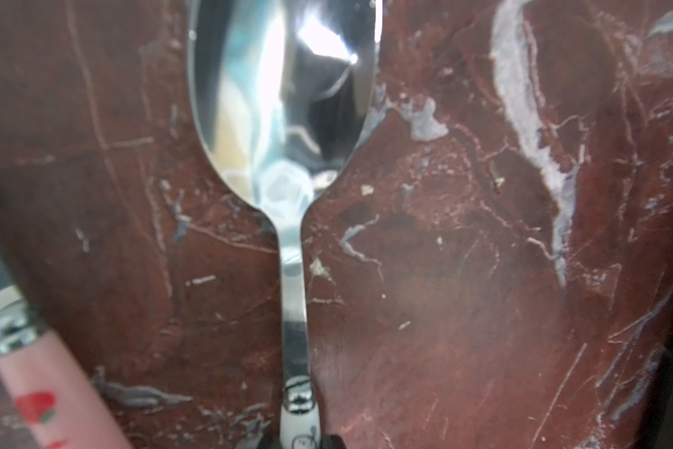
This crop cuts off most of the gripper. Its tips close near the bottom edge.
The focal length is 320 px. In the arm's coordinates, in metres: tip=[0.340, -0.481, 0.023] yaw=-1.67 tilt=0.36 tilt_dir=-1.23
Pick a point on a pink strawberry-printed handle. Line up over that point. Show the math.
Pink strawberry-printed handle: pixel (72, 427)
Spot straight below the gripper: (298, 447)
Offset right in the picture ≈ -0.050 m
Offset up in the picture ≈ 0.028 m
Picture right, in the arm's axes = (cos(yaw), sin(yaw)) = (cos(-1.67), sin(-1.67)) = (-0.099, -0.995)
Picture up, in the arm's axes = (-sin(yaw), cos(yaw)) = (0.995, -0.099)
Move = offset right * picture right + offset up * picture up = -0.050 * (-0.099, -0.995) + 0.028 * (0.995, -0.099) = (0.033, 0.047) m
New position = tip + move = (0.340, -0.481) + (0.033, 0.047) = (0.373, -0.434) m
Length of the move = sqrt(0.033^2 + 0.047^2) = 0.057 m
Lined up before the move (within 0.02 m)? 0.057 >= 0.02, so no
